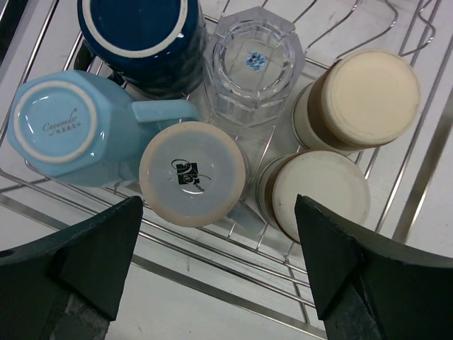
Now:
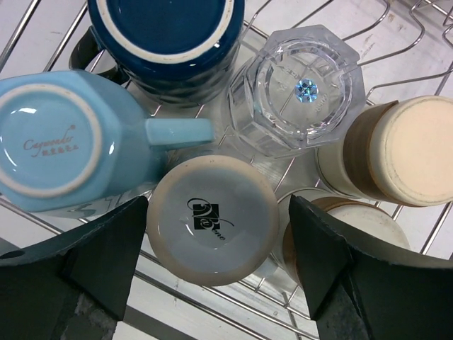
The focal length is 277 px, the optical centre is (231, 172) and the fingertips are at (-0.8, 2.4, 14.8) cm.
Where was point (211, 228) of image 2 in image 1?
[192, 182]
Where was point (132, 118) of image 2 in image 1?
[119, 101]
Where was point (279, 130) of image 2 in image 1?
[236, 95]
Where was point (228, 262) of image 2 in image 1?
[208, 208]
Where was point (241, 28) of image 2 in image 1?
[198, 21]
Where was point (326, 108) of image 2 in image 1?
[274, 73]
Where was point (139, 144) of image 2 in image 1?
[128, 121]
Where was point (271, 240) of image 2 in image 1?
[241, 188]
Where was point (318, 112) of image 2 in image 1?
[268, 77]
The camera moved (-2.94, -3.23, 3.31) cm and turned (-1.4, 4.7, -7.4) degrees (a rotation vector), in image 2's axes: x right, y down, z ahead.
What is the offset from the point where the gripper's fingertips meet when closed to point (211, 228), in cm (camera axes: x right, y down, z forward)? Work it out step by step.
In image 1: (192, 182)
Lens distortion: small
Without the rotation = (192, 182) rotated by (1.4, -4.7, 7.4) degrees = (168, 169)
Disparity in y = 169 - 228 = -59 px
Pixels from centre = 169 - 172 = -3 px
Depth = (focal length * move down - pixels from centre * move ahead) / disparity = (277 * (-3.23) - (-3) * 3.31) / (-59) = (-894.71 - (-9.93)) / (-59) = -884.78 / (-59) = 15.0 cm
Right of the camera = (x - centre x) * depth / focal length = (211 - 231) * 15.0 / 277 = -1.1 cm
Down from the camera = (y - centre y) * depth / focal length = (228 - 172) * 15.0 / 277 = 3.0 cm
Offset = (right, down, depth) - fingertips = (-1.1, 3.0, 15.0) - (-0.8, 2.4, 14.8) = (-0.3, 0.6, 0.2) cm
Between the fingers? yes
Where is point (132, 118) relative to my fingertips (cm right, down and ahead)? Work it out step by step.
In image 1: (119, 101)
Lens distortion: small
Without the rotation = (119, 101) rotated by (1.4, -4.7, 7.4) degrees = (102, 75)
Disparity in y = 75 - 118 = -43 px
Pixels from centre = 75 - 172 = -97 px
Depth = (focal length * move down - pixels from centre * move ahead) / disparity = (277 * (-3.23) - (-97) * 3.31) / (-43) = (-894.71 - (-321.07)) / (-43) = -573.64 / (-43) = 13.3 cm
Right of the camera = (x - centre x) * depth / focal length = (132 - 231) * 13.3 / 277 = -4.8 cm
Down from the camera = (y - centre y) * depth / focal length = (118 - 172) * 13.3 / 277 = -2.6 cm
Offset = (right, down, depth) - fingertips = (-4.8, -2.6, 13.3) - (-0.8, 2.4, 14.8) = (-4.0, -5.0, -1.5) cm
Between the fingers? no
